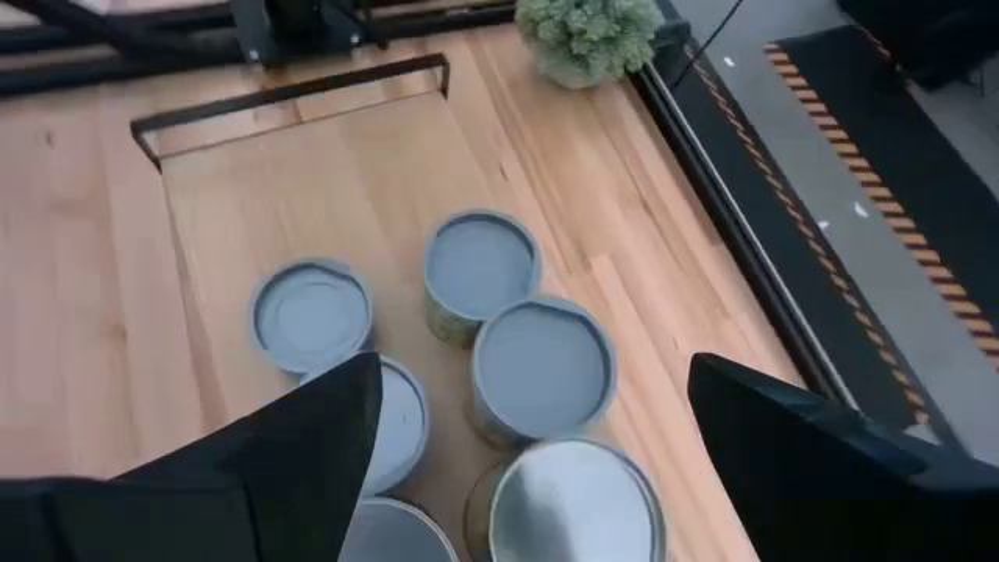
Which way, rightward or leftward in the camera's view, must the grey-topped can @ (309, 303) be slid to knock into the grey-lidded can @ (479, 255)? rightward
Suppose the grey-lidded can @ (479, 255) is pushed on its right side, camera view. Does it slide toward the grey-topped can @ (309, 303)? yes
